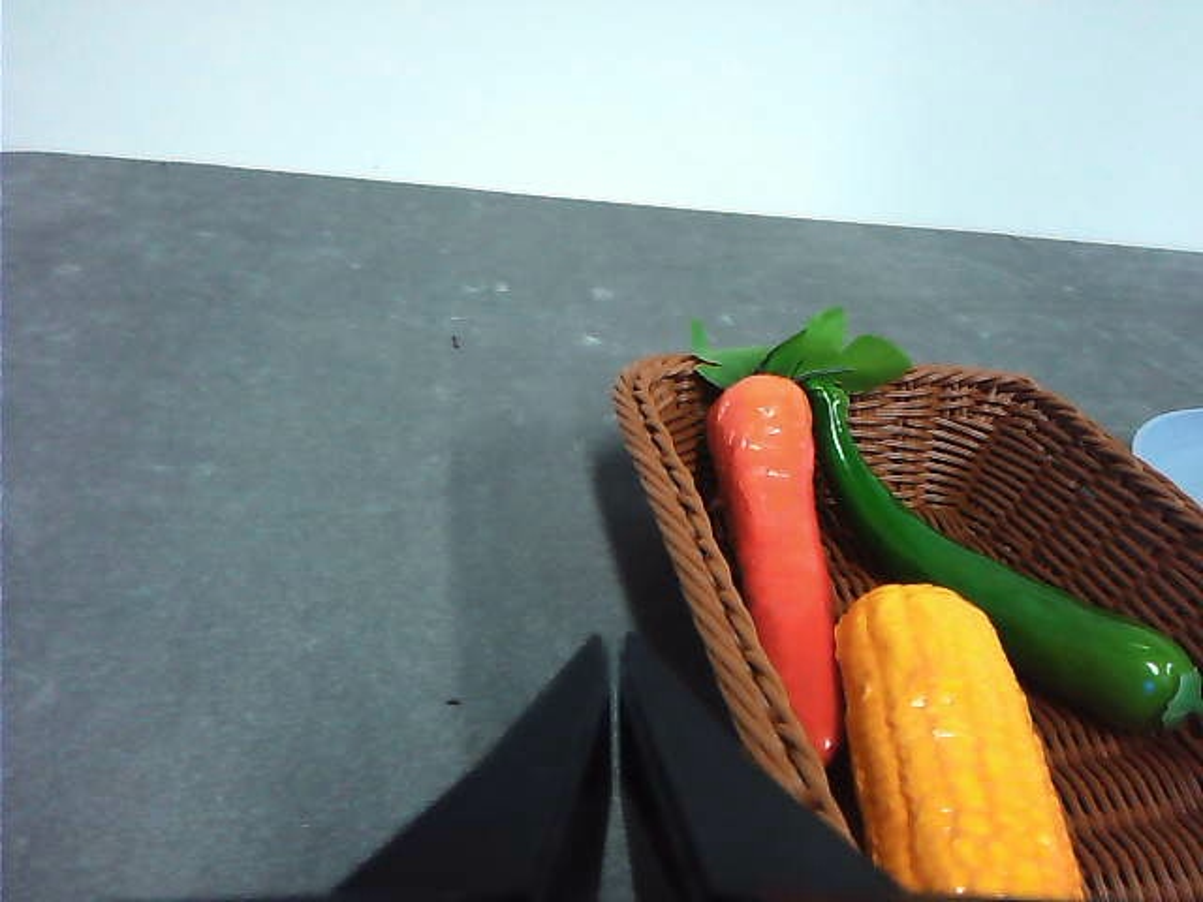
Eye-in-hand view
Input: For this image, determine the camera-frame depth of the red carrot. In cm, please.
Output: 30
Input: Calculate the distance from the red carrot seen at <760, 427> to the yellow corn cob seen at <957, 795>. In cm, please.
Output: 14
